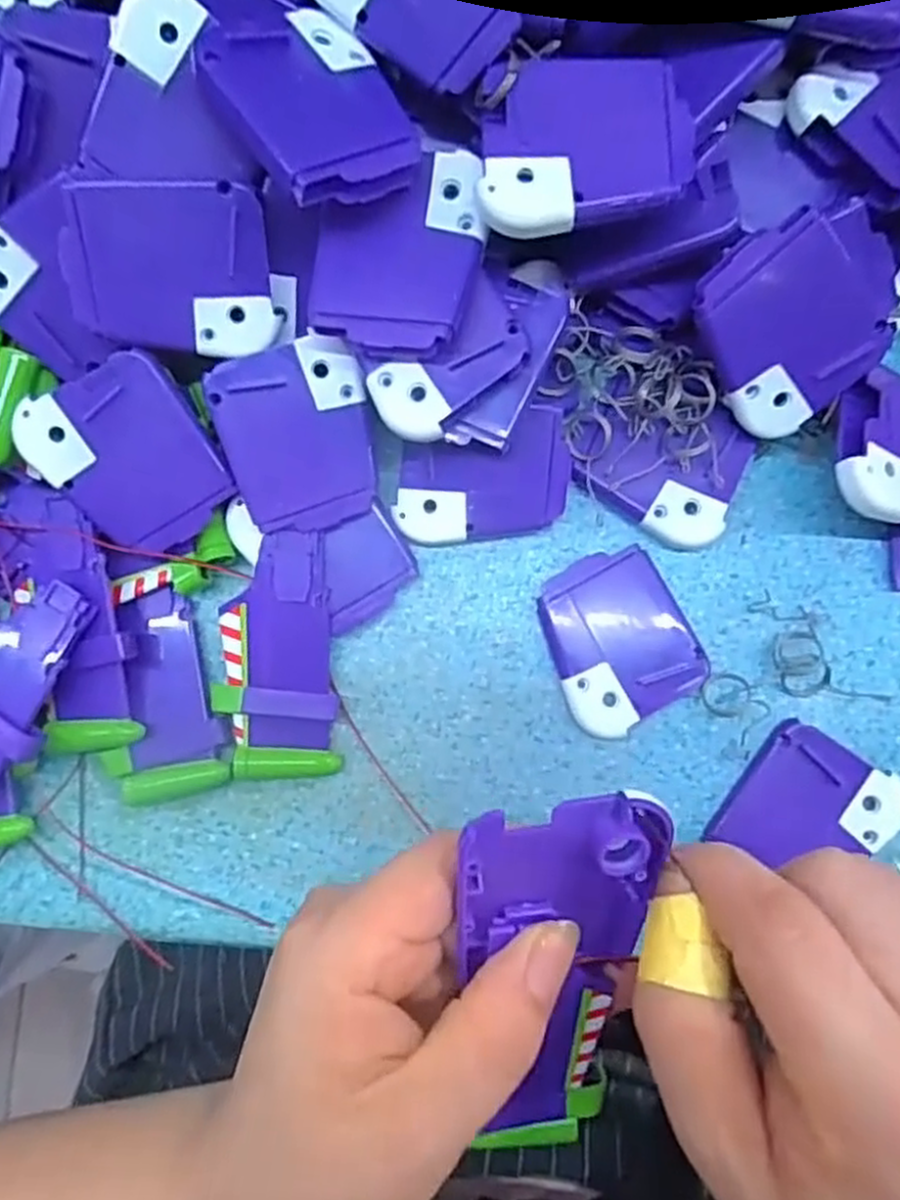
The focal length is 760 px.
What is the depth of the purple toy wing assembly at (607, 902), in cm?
20.1
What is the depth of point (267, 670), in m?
0.266
